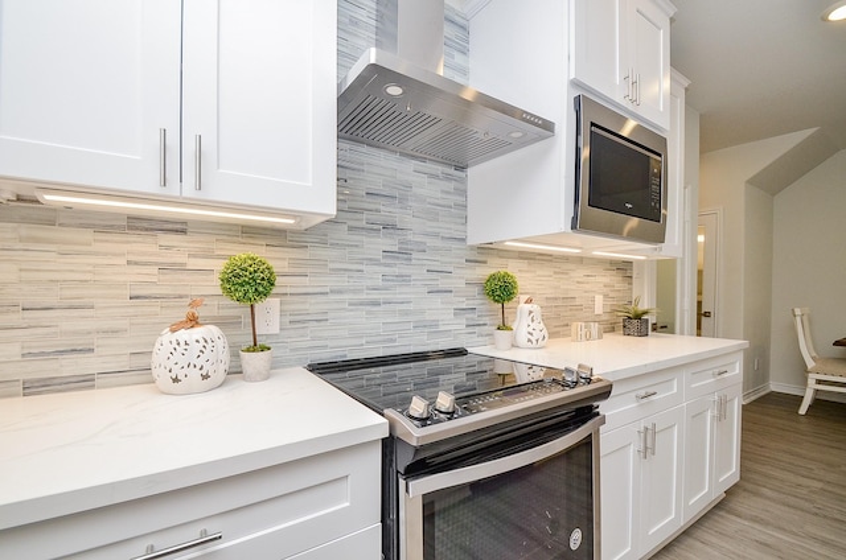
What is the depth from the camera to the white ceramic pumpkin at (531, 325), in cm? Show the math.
Opposite edges: (531, 302), (531, 348)
Physical size across the view ≈ 21.6 cm
Apparent size = 348 - 302 = 46 px
Focal length ≈ 380 px
Distance = focal length · physical size / apparent size = 380 · 21.6 / 46 = 178.4 cm
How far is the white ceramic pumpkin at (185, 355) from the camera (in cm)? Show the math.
Opposite edges: (151, 359), (230, 359)
Physical size across the view ≈ 20.9 cm
Apparent size = 230 - 151 = 79 px
Distance = focal length · physical size / apparent size = 380 · 20.9 / 79 = 100.5 cm
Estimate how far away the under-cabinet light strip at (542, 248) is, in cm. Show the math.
Opposite edges: (504, 243), (581, 251)
Physical size across the view ≈ 38.7 cm
Apparent size = √((581 - 504)² + (251 - 243)²) = 77 px
Distance = focal length · physical size / apparent size = 380 · 38.7 / 77 = 191.0 cm
